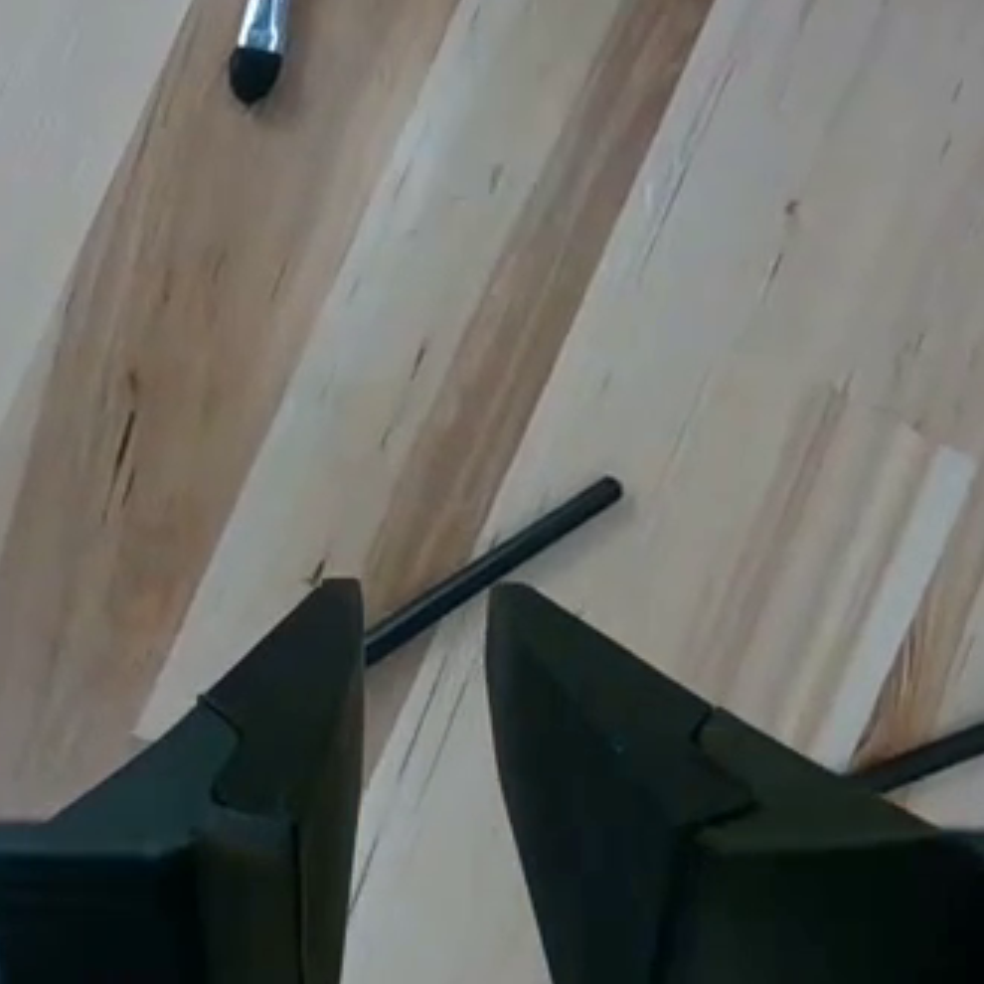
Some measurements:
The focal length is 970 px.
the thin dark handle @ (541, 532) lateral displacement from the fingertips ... Right 1 inch
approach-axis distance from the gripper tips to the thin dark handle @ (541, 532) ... 3 inches
